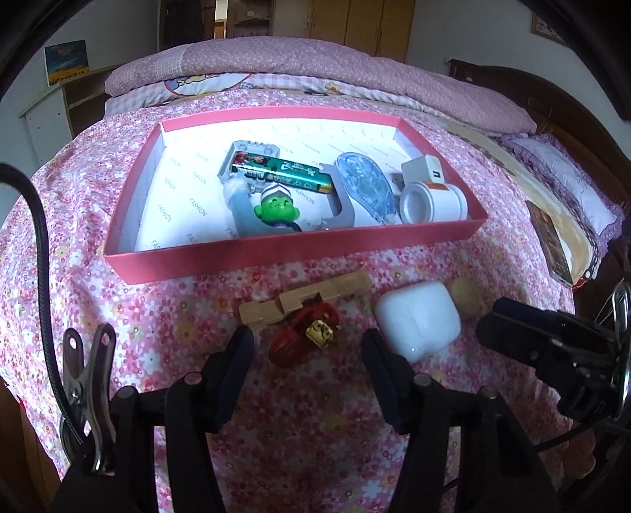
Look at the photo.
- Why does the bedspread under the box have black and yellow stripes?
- It doesn't; the bedspread has a pink floral pattern.
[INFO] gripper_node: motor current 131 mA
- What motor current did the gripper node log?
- The gripper node logged a motor current of 131 mA.
- Could you tell me how far apart the pink box at pixel column 292, row 252 and the red toy at pixel column 305, row 334 really are? Use a full sentence.
- The segment joining the pink box at pixel column 292, row 252 and the red toy at pixel column 305, row 334 has a length of 4.7 cm.
- The red toy at pixel column 305, row 334 — depth? Use a full sentence.
- The distance from the camera to the red toy at pixel column 305, row 334 comes out to 11.7 cm.
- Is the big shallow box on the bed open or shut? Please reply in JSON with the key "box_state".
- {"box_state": "open"}
- How far does the wooden block at pixel column 305, row 297 lie from the point of view of this shot? Use a full sentence.
- The distance from the camera to the wooden block at pixel column 305, row 297 comes out to 12.9 cm.
- Could you estimate how far the pink box at pixel column 292, row 252 is from the camera? Use a full sentence.
- The pink box at pixel column 292, row 252 sits 13.7 cm from the camera.
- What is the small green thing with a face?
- It looks like a small toy figurine.
